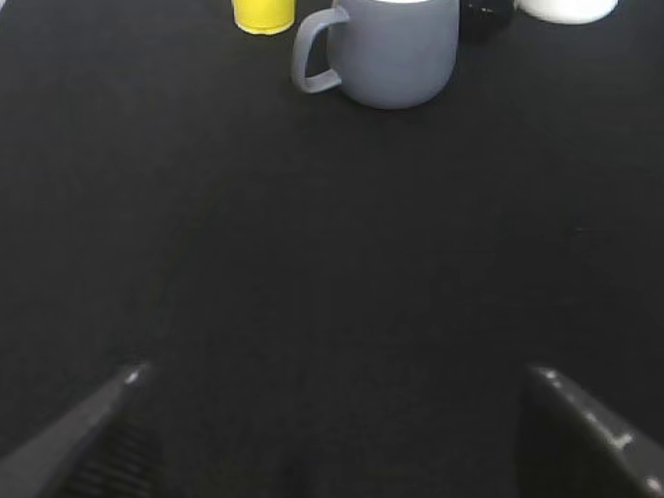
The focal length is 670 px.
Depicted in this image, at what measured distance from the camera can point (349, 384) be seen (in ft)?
1.04

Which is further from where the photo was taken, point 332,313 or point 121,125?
point 121,125

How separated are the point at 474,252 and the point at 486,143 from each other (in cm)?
9.8

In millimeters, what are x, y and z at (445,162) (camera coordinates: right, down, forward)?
(72, -55, 423)

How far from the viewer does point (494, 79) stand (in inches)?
19.11

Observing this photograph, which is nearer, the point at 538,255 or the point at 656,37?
the point at 538,255

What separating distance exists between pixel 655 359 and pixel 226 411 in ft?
0.67

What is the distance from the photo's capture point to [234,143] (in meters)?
0.43

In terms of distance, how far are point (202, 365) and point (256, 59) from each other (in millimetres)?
265

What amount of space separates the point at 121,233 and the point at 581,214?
26.5 cm

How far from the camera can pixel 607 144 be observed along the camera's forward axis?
436 millimetres

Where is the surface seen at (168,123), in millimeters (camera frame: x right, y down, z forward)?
(-110, -85, 446)

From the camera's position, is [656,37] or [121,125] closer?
[121,125]

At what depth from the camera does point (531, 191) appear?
406mm

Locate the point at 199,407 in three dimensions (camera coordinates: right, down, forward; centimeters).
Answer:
(-6.1, 7.3, 30.8)

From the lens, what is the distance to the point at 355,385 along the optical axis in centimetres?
31.6

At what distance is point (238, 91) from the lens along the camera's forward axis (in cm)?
47.1

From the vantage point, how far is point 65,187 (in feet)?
1.32

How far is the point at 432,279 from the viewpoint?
0.36 m

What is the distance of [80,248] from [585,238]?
283 mm

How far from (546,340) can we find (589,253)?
0.07 meters

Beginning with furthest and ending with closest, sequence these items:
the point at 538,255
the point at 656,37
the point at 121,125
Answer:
the point at 656,37 > the point at 121,125 > the point at 538,255

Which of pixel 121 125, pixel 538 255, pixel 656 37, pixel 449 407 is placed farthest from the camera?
pixel 656 37
